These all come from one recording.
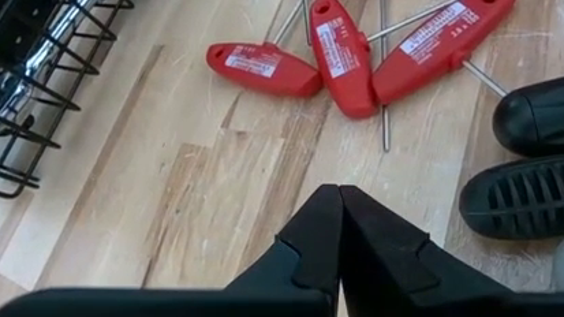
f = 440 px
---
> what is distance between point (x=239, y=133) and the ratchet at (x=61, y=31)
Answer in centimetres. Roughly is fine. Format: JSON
{"estimate_cm": 16}
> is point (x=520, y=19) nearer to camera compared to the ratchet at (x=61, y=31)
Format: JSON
{"estimate": true}
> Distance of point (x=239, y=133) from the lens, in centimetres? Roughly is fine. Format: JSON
{"estimate_cm": 24}
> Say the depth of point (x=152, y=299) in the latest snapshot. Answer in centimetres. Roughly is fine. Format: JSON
{"estimate_cm": 4}
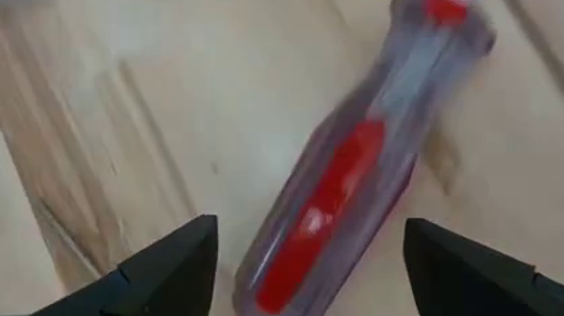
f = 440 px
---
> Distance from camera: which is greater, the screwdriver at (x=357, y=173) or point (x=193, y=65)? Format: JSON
{"estimate": "point (x=193, y=65)"}
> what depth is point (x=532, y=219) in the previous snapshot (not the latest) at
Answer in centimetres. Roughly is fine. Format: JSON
{"estimate_cm": 15}
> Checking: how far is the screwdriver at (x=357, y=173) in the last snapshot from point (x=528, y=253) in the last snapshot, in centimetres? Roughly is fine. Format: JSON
{"estimate_cm": 6}
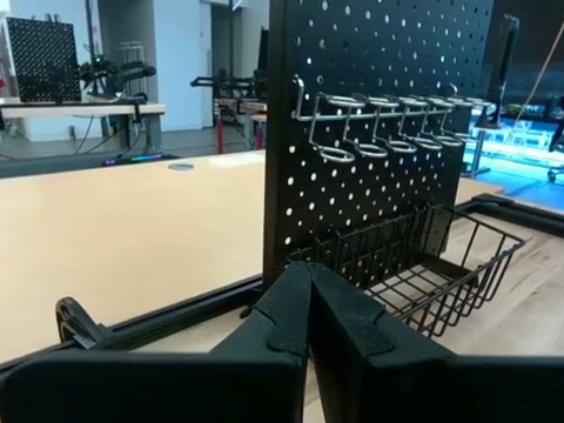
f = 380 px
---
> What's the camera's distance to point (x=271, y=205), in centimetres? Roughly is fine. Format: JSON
{"estimate_cm": 30}
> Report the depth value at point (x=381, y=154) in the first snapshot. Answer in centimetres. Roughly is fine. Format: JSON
{"estimate_cm": 20}
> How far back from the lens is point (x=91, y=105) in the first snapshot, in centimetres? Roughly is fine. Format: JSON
{"estimate_cm": 31}
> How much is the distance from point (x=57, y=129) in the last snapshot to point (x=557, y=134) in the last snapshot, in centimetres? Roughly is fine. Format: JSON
{"estimate_cm": 432}
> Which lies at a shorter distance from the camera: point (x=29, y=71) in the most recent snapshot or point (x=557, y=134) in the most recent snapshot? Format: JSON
{"estimate": "point (x=29, y=71) in the most recent snapshot"}
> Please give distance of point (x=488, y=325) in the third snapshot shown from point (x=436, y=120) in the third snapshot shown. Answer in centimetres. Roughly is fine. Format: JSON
{"estimate_cm": 21}
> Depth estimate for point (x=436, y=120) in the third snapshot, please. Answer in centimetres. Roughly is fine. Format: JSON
{"estimate_cm": 40}
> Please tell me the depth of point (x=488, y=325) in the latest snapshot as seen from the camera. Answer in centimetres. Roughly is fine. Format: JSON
{"estimate_cm": 36}
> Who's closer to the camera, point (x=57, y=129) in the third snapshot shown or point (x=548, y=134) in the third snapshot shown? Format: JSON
{"estimate": "point (x=57, y=129) in the third snapshot shown"}
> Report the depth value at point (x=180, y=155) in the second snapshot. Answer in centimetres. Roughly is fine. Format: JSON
{"estimate_cm": 15}
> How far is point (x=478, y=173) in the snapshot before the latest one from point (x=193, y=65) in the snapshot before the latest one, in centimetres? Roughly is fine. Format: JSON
{"estimate_cm": 10}
